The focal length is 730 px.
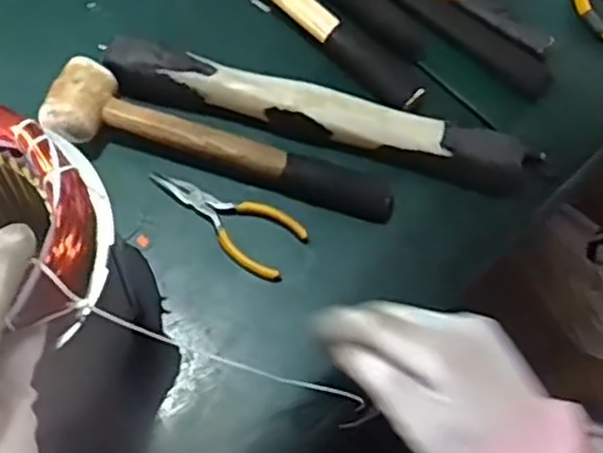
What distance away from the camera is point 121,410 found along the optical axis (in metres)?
0.454

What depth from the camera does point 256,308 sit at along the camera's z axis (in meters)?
0.512

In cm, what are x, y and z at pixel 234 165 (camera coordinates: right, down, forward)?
(-4.9, -4.5, 54.3)

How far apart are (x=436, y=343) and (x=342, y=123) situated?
218mm

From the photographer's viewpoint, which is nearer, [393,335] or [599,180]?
[393,335]

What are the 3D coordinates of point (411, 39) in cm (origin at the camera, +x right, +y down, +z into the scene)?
(9.2, -15.6, 62.1)

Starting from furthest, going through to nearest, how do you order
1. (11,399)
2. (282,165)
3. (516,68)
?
(516,68) > (282,165) > (11,399)

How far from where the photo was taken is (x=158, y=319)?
1.612 ft

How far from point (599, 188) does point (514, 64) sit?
0.753 metres

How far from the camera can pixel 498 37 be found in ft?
2.014

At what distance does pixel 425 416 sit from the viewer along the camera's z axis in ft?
1.293

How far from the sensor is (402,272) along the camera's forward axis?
1.760 ft

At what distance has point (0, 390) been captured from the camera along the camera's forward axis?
0.298 m

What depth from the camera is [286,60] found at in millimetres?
605

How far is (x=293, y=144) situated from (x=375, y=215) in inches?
3.34

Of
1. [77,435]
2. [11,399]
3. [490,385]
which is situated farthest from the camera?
[77,435]

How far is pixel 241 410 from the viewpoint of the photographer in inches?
18.98

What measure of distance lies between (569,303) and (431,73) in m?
0.435

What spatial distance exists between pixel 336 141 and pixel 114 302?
0.690ft

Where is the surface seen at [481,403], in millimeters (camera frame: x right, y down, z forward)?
(93, 92, 385)

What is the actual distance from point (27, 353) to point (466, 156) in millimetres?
352

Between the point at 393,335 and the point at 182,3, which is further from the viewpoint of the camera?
the point at 182,3

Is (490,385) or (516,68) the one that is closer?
(490,385)
